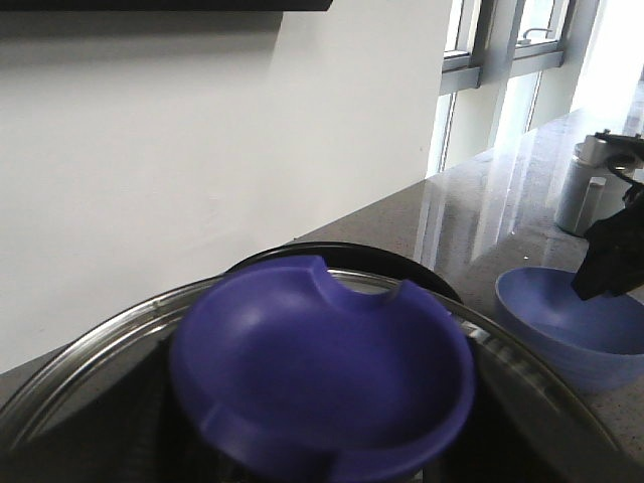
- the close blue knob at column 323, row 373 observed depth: 0.105 metres
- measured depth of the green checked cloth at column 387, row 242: not in frame
